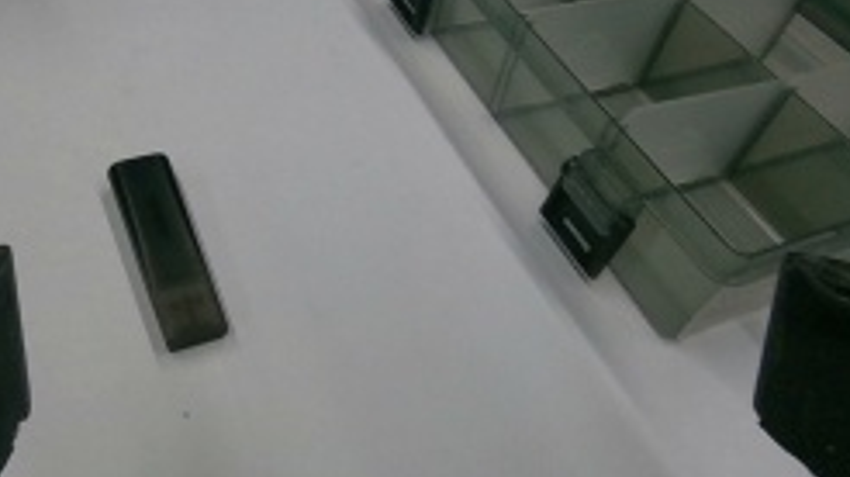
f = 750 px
### Find the true width of the stick.
16 millimeters

### The stick — depth?
202 millimeters

